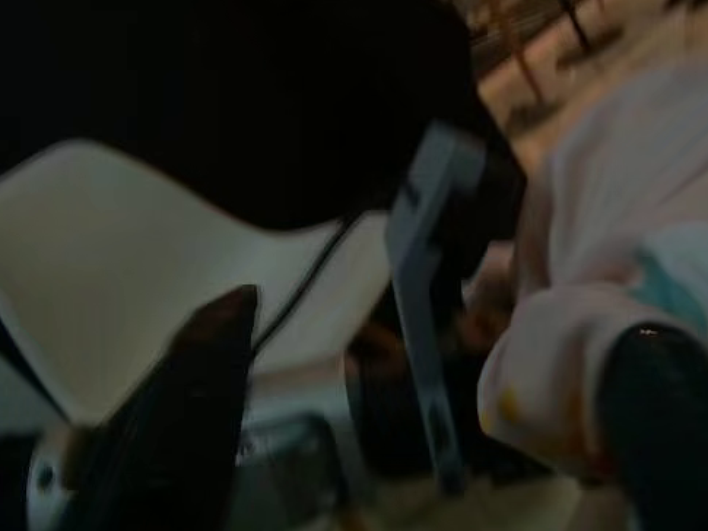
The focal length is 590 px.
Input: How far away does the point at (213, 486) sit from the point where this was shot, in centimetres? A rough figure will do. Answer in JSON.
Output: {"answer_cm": 8}
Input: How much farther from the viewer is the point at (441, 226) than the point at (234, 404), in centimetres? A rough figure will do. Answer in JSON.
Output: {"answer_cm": 9}
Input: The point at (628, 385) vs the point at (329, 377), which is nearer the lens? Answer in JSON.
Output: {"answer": "point at (628, 385)"}
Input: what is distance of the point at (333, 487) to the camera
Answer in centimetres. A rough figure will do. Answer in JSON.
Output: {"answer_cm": 22}
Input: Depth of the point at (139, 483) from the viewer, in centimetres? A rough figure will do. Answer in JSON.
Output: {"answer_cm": 7}
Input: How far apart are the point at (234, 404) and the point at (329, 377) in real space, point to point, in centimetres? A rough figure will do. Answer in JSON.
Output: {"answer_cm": 13}
